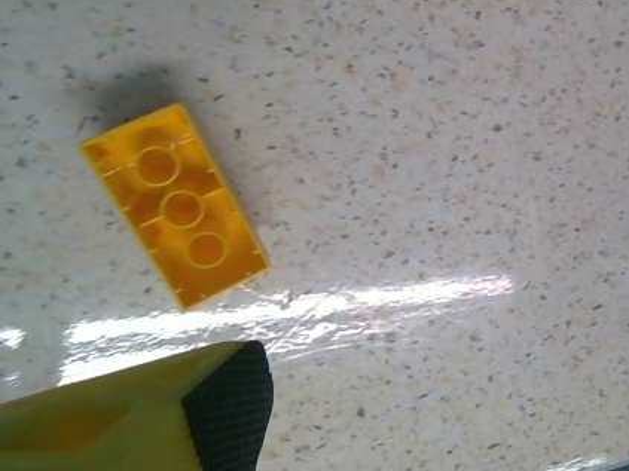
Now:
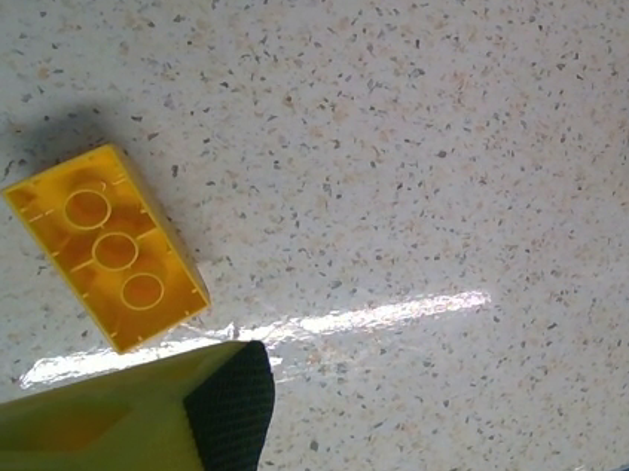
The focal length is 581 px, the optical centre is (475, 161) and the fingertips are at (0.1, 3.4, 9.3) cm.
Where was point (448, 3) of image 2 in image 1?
out of view
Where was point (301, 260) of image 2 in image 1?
[355, 228]
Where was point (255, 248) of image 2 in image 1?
[311, 214]
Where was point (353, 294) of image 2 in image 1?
[404, 265]
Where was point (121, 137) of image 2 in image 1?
[188, 98]
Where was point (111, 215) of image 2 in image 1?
[180, 174]
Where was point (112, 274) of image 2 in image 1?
[178, 231]
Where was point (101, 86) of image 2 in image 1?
[171, 47]
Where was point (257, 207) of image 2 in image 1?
[316, 173]
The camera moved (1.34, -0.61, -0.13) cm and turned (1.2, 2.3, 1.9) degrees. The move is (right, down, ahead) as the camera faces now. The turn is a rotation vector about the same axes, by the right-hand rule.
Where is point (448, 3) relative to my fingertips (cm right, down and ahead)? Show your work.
Match in image 1: out of view, so can't triangulate
Depth ~ 24.2 cm
Right of the camera = (x - centre x) * depth / focal length = (448 - 475) * 24.2 / 581 = -1.1 cm
Down from the camera = (y - centre y) * depth / focal length = (3 - 161) * 24.2 / 581 = -6.6 cm
Offset = (right, down, depth) - fingertips = (-1.1, -6.6, 24.2) - (0.1, 3.4, 9.3) = (-1.2, -10.0, 14.9) cm
Between the fingers? no
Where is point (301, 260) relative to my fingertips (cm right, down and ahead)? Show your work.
Match in image 1: (355, 228)
Lens distortion: small
Without the rotation = (355, 228) rotated by (-1.2, -2.3, -1.9) degrees = (333, 245)
Shift in x = 333 - 301 = 32 px
Pixels from centre = 333 - 475 = -142 px
Depth = (focal length * move right - pixels from centre * move ahead) / shift = (581 * 1.34 - (-142) * (-0.13)) / 32 = (778.54 - 18.46) / 32 = 760.08 / 32 = 23.8 cm
Right of the camera = (x - centre x) * depth / focal length = (301 - 475) * 23.8 / 581 = -7.1 cm
Down from the camera = (y - centre y) * depth / focal length = (260 - 161) * 23.8 / 581 = 4.1 cm
Offset = (right, down, depth) - fingertips = (-7.1, 4.1, 23.8) - (0.1, 3.4, 9.3) = (-7.2, 0.7, 14.5) cm
Between the fingers? no
